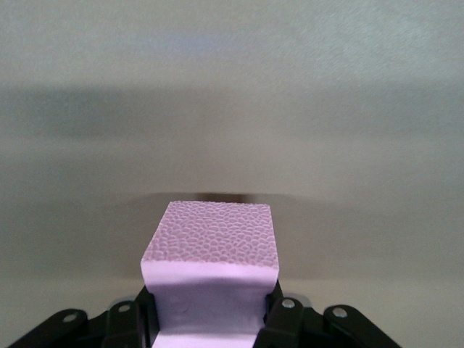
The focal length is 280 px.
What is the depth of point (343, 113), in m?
0.173
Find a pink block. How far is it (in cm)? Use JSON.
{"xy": [210, 261], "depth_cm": 11.9}
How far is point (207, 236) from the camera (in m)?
0.135
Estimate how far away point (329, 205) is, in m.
0.196
